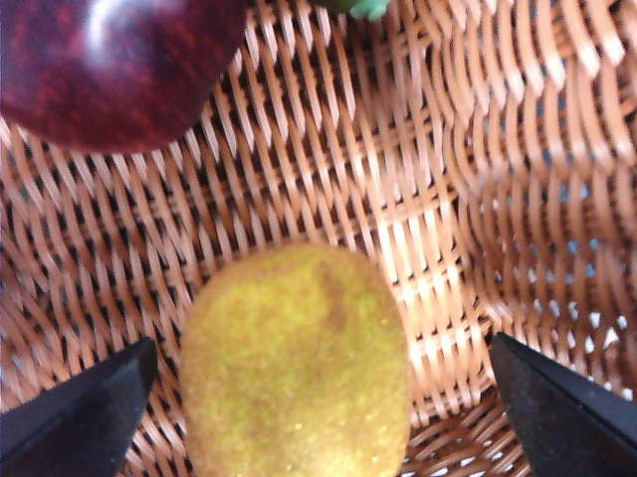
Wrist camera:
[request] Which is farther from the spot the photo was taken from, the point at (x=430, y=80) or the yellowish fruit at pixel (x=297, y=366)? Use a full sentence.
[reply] As for the point at (x=430, y=80) and the yellowish fruit at pixel (x=297, y=366), the farther away is the point at (x=430, y=80).
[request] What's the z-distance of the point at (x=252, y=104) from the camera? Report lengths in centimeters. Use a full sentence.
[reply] Looking through the camera, the point at (x=252, y=104) is about 13.4 centimeters away.
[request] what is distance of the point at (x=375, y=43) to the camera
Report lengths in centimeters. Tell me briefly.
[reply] The depth of the point at (x=375, y=43) is 13.3 centimeters.
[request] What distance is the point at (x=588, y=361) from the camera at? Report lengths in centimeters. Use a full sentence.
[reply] The range from the camera to the point at (x=588, y=361) is 11.6 centimeters.
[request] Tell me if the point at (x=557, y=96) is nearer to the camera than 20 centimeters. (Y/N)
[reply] Y
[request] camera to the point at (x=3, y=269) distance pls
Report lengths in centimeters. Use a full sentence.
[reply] The z-distance from the camera to the point at (x=3, y=269) is 13.0 centimeters.
